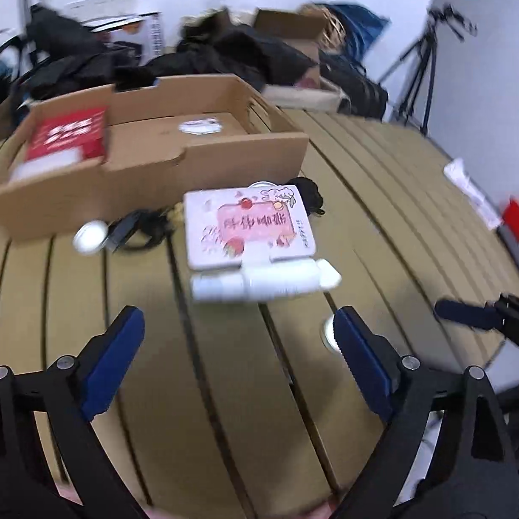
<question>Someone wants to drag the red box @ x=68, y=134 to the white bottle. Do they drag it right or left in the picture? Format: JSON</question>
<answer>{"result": "right"}</answer>
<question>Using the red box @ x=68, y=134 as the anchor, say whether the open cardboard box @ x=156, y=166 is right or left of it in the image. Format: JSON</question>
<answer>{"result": "right"}</answer>
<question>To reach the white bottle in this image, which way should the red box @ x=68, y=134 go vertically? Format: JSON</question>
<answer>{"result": "down"}</answer>
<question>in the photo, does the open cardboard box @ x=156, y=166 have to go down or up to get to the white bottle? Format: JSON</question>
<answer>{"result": "down"}</answer>
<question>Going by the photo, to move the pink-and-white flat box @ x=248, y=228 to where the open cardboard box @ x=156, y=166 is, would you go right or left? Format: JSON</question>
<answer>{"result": "left"}</answer>
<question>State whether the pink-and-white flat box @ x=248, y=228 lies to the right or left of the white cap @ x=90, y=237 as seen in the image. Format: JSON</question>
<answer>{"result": "right"}</answer>
